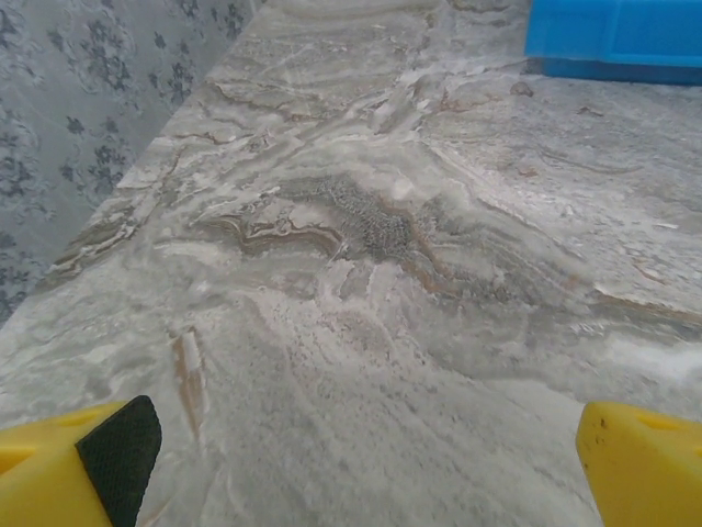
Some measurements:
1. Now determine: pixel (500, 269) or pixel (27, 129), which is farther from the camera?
That's pixel (27, 129).
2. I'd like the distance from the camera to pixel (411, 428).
Approximately 6.3 inches.
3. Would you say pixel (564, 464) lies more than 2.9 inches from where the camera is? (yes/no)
Yes
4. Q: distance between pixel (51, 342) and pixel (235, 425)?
4.3 inches
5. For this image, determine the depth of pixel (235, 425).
That's 6.7 inches.
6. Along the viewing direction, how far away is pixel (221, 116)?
I'd estimate 11.7 inches.
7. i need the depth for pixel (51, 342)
It's 8.1 inches away.
